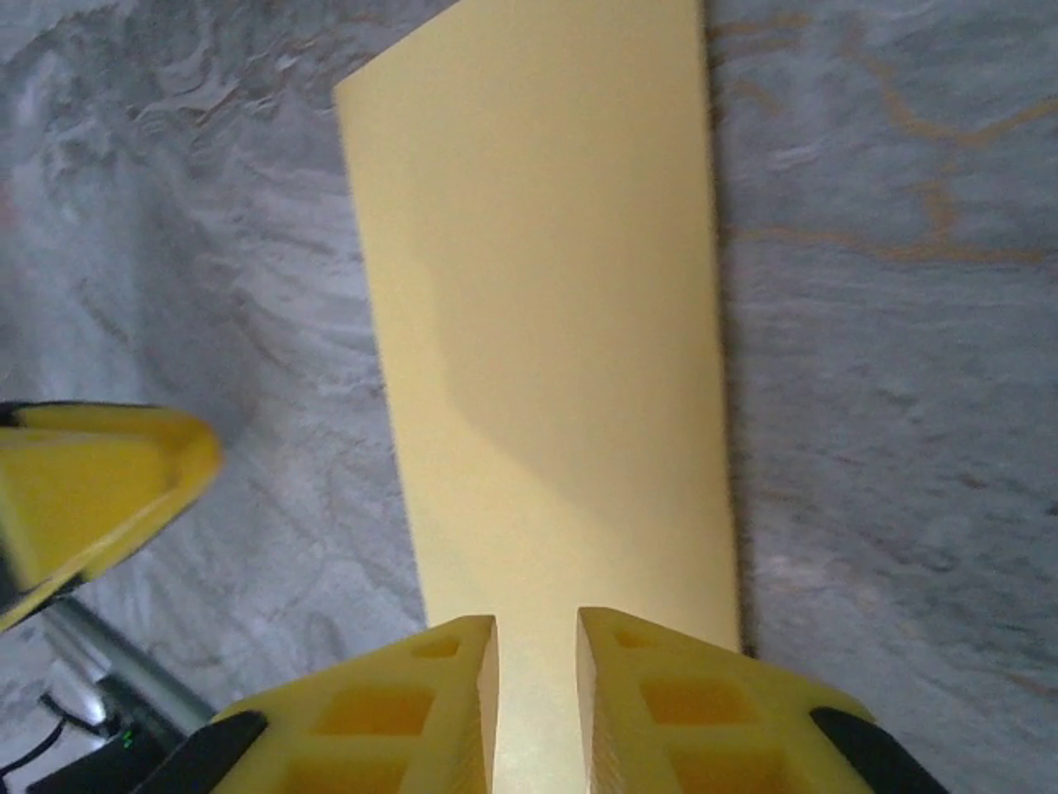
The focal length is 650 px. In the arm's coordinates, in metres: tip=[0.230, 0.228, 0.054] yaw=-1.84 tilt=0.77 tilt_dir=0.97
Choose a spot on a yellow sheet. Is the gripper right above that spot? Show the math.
Yellow sheet: at (526, 139)
Where the gripper would land: (680, 548)
Offset right in the image ≈ -0.035 m
Offset up in the image ≈ 0.077 m
Image right, in the arm's axes = (cos(yaw), sin(yaw)) = (cos(-1.84), sin(-1.84)) = (-0.266, -0.964)
Image up, in the arm's axes = (-sin(yaw), cos(yaw)) = (0.964, -0.266)
Move = offset right × image right + offset up × image up = -0.035 × (-0.266, -0.964) + 0.077 × (0.964, -0.266) = (0.084, 0.013) m
Target = tip + move = (0.230, 0.228) + (0.084, 0.013) = (0.314, 0.241) m
Distance to move = √(0.084² + 0.013²) = 0.085 m
Lined up (within 0.02 m)? 0.085 ≥ 0.02, so no
